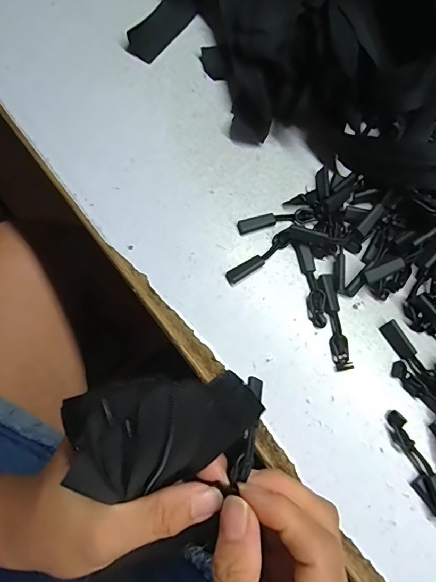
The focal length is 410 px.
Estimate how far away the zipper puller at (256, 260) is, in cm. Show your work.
Endpoints: (227, 282), (289, 235)
Physical span ≈ 4.9 cm
Apparent span = √((289 - 227)² + (282 - 235)²) = 78 px
Distance from the camera = focal length · physical span / apparent span = 410 · 4.9 / 78 = 25.8 cm
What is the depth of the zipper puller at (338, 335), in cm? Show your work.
Endpoints: (322, 274), (344, 370)
Physical span ≈ 5.9 cm
Apparent span = √((344 - 322)² + (370 - 274)²) = 98 px
Distance from the camera = focal length · physical span / apparent span = 410 · 5.9 / 98 = 24.7 cm
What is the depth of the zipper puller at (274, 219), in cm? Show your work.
Endpoints: (237, 227), (312, 213)
Physical span ≈ 4.9 cm
Apparent span = √((312 - 237)² + (227 - 213)²) = 76 px
Distance from the camera = focal length · physical span / apparent span = 410 · 4.9 / 76 = 26.4 cm
